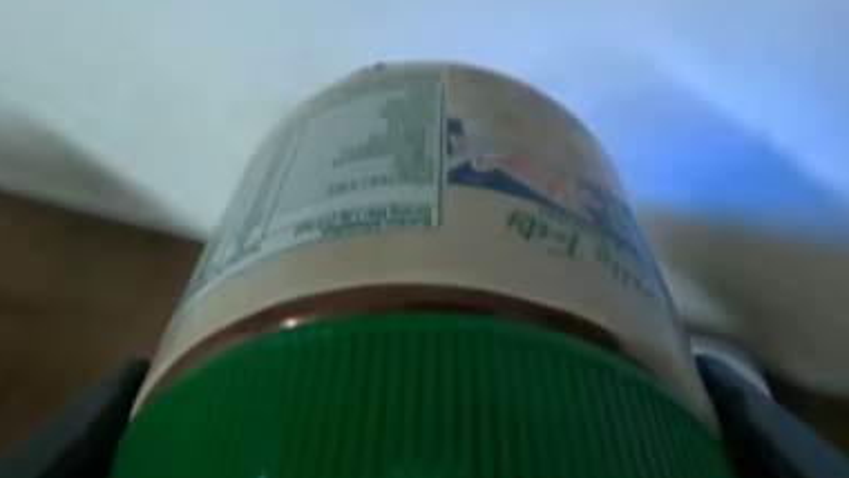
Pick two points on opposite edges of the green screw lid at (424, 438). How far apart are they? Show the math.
Physical size ≈ 5.9 cm
Opposite edges: (123, 438), (716, 438)
Size in pixels = 716 − 123 = 593 px
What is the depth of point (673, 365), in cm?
7.4
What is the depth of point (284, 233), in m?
0.081
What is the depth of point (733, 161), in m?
0.251
